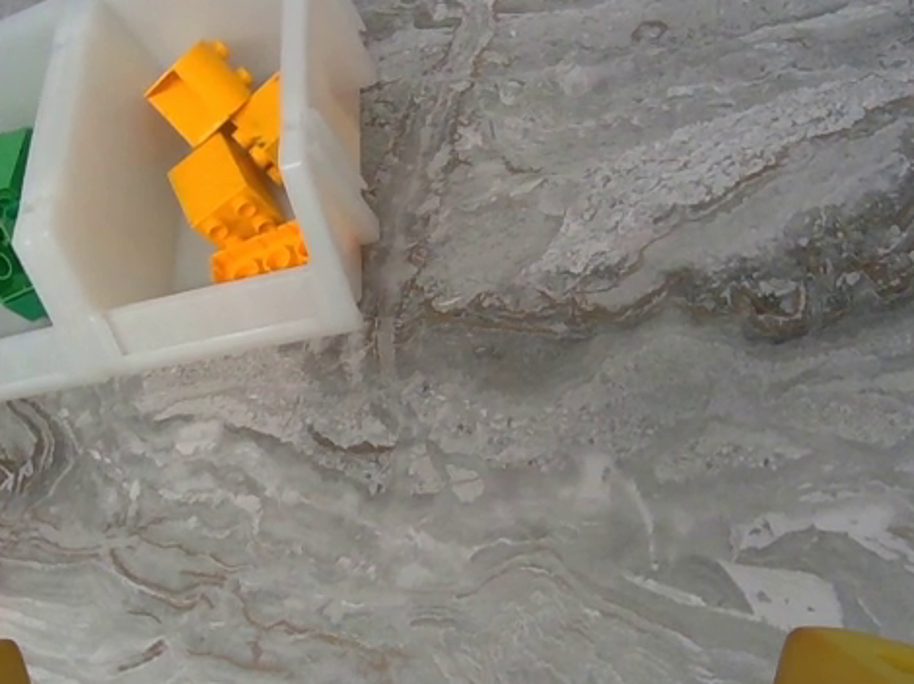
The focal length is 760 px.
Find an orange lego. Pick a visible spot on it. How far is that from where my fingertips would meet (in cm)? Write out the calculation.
Where the fingertips would meet: at (404, 671), depth ~ 9.3 cm
Orange lego: at (201, 92), depth ~ 33.8 cm
Ahead = object depth - fingertip depth = 33.8 - 9.3 = 24.5 cm
Right of the fingertips ~ -8.8 cm
Down from the fingertips ~ -16.6 cm
Straight-line distance = sqrt(ahead**2 + right**2 + down**2) = sqrt(24.5**2 + (-8.8)**2 + (-16.6)**2) = 30.9 cm
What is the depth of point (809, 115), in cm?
28.1
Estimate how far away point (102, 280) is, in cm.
32.0
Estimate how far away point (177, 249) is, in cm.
37.4
